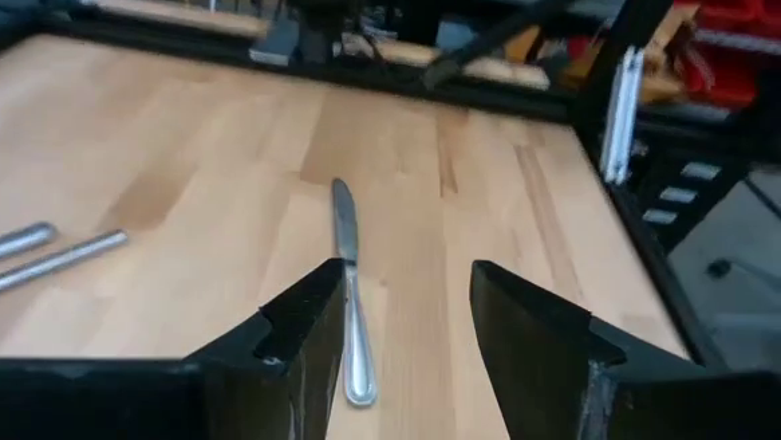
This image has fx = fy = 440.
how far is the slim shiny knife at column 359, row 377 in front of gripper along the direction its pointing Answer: 12.6 centimeters
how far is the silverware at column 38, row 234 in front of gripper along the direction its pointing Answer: 19.6 centimeters
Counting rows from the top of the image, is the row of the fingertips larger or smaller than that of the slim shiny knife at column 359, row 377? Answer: smaller
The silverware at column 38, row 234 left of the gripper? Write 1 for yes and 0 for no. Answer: 1
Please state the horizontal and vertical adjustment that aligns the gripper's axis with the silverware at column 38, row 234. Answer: 24.8 centimeters to the left, 7.6 centimeters down
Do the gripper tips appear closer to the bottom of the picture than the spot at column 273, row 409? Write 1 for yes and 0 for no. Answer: 0
